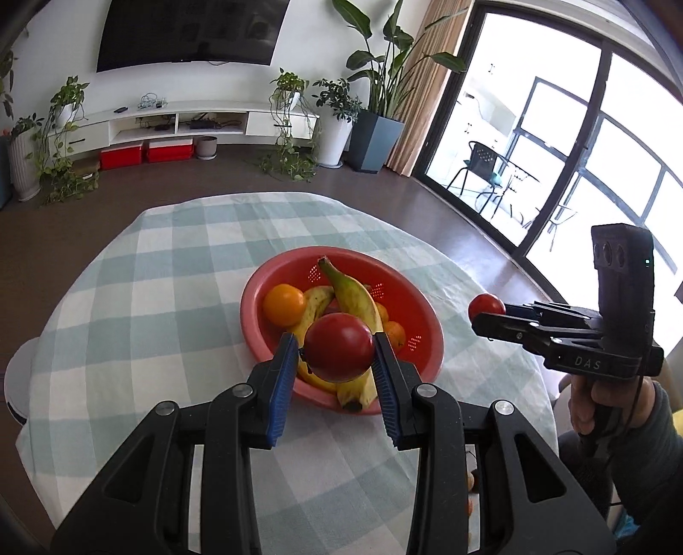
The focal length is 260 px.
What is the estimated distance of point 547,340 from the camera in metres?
0.126

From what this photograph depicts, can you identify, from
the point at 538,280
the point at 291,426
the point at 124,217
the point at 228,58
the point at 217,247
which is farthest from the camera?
the point at 538,280

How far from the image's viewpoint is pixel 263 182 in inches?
61.56

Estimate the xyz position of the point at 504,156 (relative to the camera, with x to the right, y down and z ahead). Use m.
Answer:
(2.169, -1.477, 2.581)

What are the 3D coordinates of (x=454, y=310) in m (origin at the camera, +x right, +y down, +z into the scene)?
(0.190, 0.058, 0.378)

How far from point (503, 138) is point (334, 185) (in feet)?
8.134

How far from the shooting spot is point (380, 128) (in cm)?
189.3

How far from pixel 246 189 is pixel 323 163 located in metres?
0.828

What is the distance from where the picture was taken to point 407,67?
1956 millimetres

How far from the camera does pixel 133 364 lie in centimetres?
18.2

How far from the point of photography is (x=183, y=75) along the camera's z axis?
126.8 centimetres

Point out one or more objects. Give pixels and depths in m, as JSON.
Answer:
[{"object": "red tomato", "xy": [338, 357], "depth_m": 0.101}, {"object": "red bowl", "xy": [427, 314], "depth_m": 0.269}]

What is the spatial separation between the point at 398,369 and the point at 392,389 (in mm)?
11

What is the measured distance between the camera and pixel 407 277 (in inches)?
15.97

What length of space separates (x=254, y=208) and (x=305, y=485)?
1.350 feet

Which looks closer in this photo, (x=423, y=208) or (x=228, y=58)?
(x=228, y=58)

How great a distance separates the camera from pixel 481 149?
204.9 cm

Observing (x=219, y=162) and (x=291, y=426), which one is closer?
(x=291, y=426)
